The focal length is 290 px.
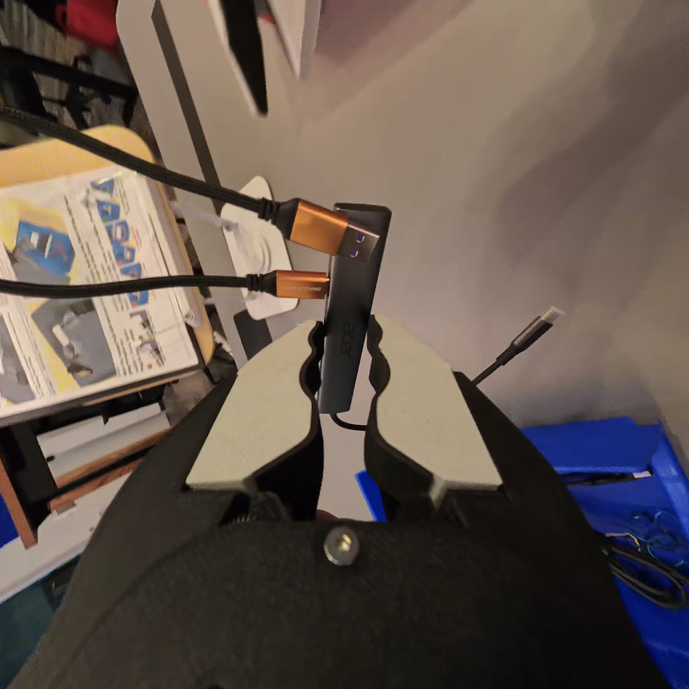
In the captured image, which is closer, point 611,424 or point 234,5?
point 234,5

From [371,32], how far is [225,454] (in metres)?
0.444

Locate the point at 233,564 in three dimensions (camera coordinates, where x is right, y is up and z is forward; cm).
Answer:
(-1.8, -3.6, 4.7)

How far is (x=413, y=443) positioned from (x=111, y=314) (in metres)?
0.474

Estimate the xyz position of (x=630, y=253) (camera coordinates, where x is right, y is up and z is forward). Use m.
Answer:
(0.234, 0.075, 0.236)

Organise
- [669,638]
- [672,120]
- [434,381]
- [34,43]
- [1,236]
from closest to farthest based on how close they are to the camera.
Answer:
[434,381] < [672,120] < [669,638] < [1,236] < [34,43]

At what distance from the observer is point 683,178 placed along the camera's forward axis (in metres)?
0.209

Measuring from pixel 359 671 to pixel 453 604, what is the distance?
0.016 metres

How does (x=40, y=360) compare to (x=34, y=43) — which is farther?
(x=34, y=43)

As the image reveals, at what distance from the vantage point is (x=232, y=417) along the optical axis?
0.254 ft

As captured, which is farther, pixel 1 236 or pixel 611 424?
pixel 1 236

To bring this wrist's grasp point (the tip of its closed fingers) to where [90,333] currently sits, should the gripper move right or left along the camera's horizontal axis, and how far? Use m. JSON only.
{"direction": "left", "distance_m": 0.348}

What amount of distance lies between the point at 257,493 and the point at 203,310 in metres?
0.403

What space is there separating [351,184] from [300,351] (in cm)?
35.1

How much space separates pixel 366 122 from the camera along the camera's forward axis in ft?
1.134

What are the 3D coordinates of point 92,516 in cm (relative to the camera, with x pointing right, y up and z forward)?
(-265.3, -181.1, 304.2)

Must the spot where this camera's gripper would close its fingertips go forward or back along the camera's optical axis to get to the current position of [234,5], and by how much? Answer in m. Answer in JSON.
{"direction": "back", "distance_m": 0.030}

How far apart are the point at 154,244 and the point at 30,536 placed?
4.852ft

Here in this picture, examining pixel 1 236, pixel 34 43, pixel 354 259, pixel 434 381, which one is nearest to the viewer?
pixel 434 381

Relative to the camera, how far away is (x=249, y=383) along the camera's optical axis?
3.49 inches

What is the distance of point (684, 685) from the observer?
9.13 inches

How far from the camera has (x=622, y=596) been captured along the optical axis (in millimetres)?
295

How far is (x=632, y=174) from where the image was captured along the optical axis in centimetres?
22.4

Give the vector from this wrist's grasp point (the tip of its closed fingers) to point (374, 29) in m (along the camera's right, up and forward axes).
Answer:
(0.032, 0.329, 0.169)

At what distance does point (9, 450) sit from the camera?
45.16 inches

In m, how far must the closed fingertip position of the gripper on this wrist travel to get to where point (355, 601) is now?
0.111

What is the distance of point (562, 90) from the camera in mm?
235
